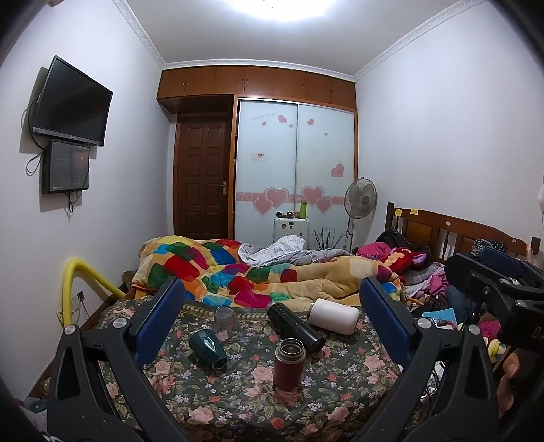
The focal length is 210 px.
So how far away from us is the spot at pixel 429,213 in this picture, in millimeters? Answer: The spot at pixel 429,213 sits about 1237 millimeters away.
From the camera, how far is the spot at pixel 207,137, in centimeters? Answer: Approximately 277.6 centimeters.
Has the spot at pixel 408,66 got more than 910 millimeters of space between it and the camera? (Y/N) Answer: Y.
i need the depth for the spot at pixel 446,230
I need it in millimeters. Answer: The spot at pixel 446,230 sits about 1072 millimeters away.
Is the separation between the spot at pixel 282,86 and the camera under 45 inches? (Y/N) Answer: N.
